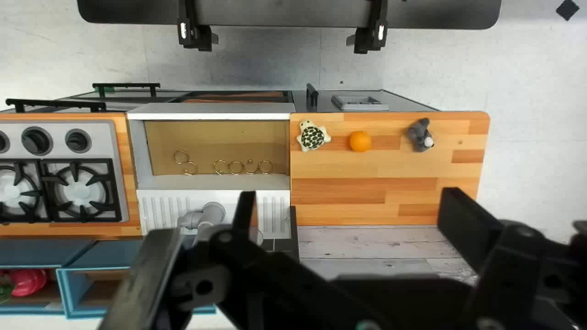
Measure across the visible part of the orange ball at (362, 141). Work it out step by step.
Physical size: about 4.4 cm
Opposite edges: (349, 141), (371, 141)
Apparent size = 371 - 349 = 22 px
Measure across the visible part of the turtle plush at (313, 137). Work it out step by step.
Physical size: about 6.1 cm
Opposite edges: (304, 120), (318, 147)
Apparent size = sqrt((318 - 304)^2 + (147 - 120)^2) = 30 px
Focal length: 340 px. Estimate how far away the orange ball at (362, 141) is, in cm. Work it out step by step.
Depth = focal length * physical size / apparent size = 340 * 4.4 / 22 = 68.0 cm
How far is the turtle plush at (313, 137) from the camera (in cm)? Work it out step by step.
Depth = focal length * physical size / apparent size = 340 * 6.1 / 30 = 69.1 cm
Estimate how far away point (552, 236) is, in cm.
137.7
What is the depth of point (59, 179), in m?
0.69
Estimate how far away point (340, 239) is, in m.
0.70
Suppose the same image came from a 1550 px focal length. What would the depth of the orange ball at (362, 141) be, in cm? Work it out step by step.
Depth = focal length * physical size / apparent size = 1550 * 4.4 / 22 = 310.0 cm
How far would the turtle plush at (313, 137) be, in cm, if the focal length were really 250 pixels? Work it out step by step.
Depth = focal length * physical size / apparent size = 250 * 6.1 / 30 = 50.8 cm
